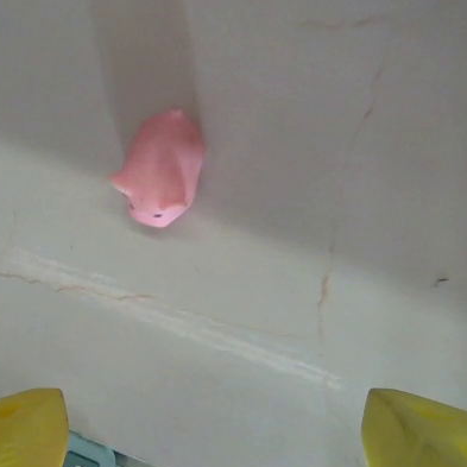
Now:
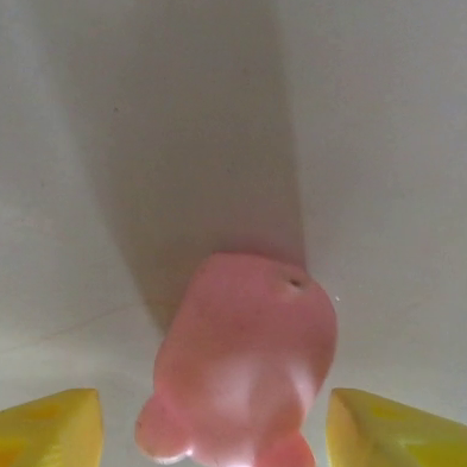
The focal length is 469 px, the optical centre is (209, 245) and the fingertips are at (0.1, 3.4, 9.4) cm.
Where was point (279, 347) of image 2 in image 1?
[170, 141]
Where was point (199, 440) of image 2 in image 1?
[135, 186]
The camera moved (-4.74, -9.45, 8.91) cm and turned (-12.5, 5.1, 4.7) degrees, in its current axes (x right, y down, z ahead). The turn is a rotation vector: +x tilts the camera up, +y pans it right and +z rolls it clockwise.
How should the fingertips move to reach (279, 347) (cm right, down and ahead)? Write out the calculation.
Match in image 1: (170, 141)
Lens distortion: small
With the camera's turn undone = (170, 141) rotated by (12.5, -5.1, -4.7) degrees = (109, 30)
Shift in y = 30 - 347 = -317 px
Pixels from centre = 30 - 245 = -215 px
Depth = (focal length * move down - pixels from centre * move ahead) / shift = (469 * (-9.45) - (-215) * 8.91) / (-317) = (-4432.05 - (-1915.65)) / (-317) = -2516.4 / (-317) = 7.9 cm
Right of the camera = (x - centre x) * depth / focal length = (279 - 209) * 7.9 / 469 = 1.2 cm
Down from the camera = (y - centre y) * depth / focal length = (347 - 245) * 7.9 / 469 = 1.7 cm
Offset = (right, down, depth) - fingertips = (1.2, 1.7, 7.9) - (0.1, 3.4, 9.4) = (1.1, -1.7, -1.5) cm
If I closed now, would that point be between the fingertips? no
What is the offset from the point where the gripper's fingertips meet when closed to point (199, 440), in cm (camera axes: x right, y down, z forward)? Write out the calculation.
Match in image 1: (135, 186)
Lens distortion: small
With the camera's turn undone = (135, 186) rotated by (12.5, -5.1, -4.7) degrees = (77, 84)
Shift in y = 84 - 440 = -356 px
Pixels from centre = 84 - 245 = -161 px
Depth = (focal length * move down - pixels from centre * move ahead) / shift = (469 * (-9.45) - (-161) * 8.91) / (-356) = (-4432.05 - (-1434.51)) / (-356) = -2997.54 / (-356) = 8.4 cm
Right of the camera = (x - centre x) * depth / focal length = (199 - 209) * 8.4 / 469 = -0.2 cm
Down from the camera = (y - centre y) * depth / focal length = (440 - 245) * 8.4 / 469 = 3.5 cm
Offset = (right, down, depth) - fingertips = (-0.2, 3.5, 8.4) - (0.1, 3.4, 9.4) = (-0.3, 0.1, -1.0) cm
If I closed now, would that point be between the fingertips? yes
